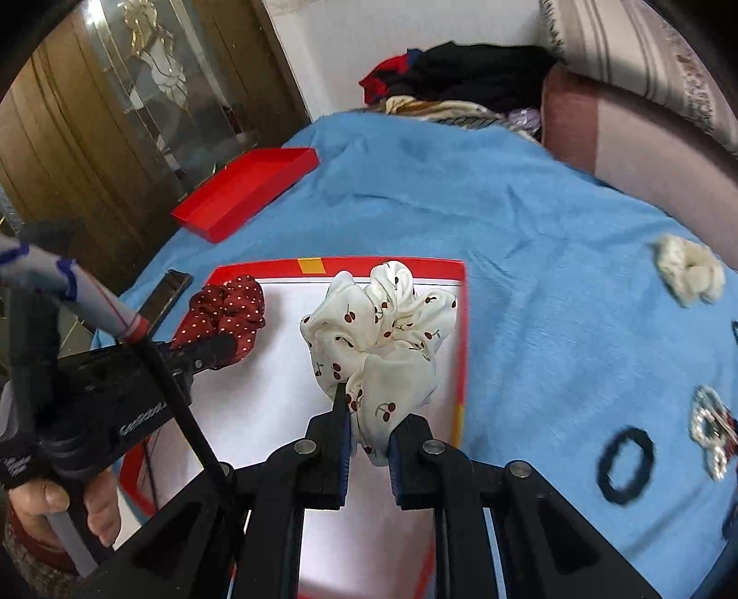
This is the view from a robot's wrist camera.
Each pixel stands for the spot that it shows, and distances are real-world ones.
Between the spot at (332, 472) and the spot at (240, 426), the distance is 0.16 meters.
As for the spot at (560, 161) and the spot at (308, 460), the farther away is the spot at (560, 161).
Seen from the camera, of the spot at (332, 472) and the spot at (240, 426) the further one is the spot at (240, 426).
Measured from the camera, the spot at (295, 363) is 0.22 meters away.
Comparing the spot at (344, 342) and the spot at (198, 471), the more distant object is the spot at (198, 471).
